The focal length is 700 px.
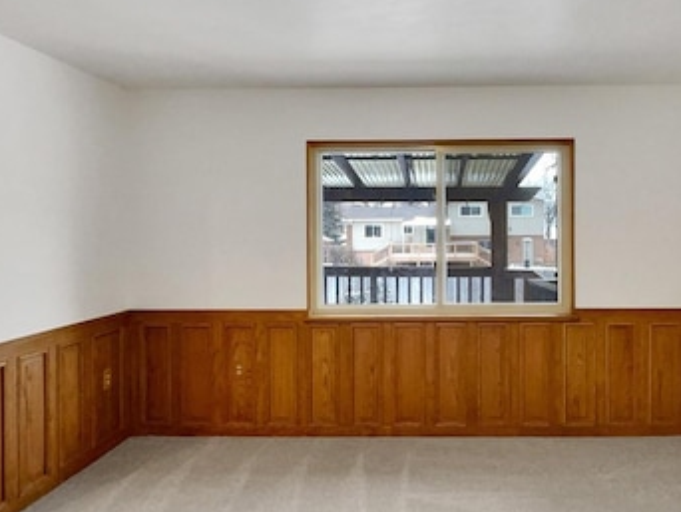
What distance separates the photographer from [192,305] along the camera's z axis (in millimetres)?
5128

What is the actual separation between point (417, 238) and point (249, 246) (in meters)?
1.20

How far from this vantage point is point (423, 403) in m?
4.82

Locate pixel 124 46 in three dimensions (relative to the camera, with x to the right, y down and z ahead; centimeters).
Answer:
(-114, -112, 404)

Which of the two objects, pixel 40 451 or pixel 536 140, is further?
pixel 536 140

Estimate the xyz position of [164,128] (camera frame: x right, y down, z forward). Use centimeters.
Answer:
(-121, -88, 519)

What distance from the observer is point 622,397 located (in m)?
4.59

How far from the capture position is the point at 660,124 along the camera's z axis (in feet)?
15.3

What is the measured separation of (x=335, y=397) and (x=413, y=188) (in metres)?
1.61

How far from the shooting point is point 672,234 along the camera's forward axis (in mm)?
4640

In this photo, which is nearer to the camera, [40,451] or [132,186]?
[40,451]

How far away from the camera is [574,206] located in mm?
4740

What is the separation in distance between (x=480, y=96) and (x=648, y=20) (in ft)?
5.43

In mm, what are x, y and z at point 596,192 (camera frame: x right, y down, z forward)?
(1794, -448, 4722)

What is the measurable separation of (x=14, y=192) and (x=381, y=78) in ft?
7.35

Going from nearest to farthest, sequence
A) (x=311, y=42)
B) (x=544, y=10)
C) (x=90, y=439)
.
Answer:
(x=544, y=10) → (x=311, y=42) → (x=90, y=439)

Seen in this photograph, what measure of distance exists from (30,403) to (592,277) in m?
3.56

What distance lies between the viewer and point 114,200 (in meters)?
5.05

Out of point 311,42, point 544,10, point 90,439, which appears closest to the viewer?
point 544,10

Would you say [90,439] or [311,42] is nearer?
[311,42]

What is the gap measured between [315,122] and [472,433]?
2.45 meters

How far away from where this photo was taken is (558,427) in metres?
4.64

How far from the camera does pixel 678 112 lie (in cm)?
464
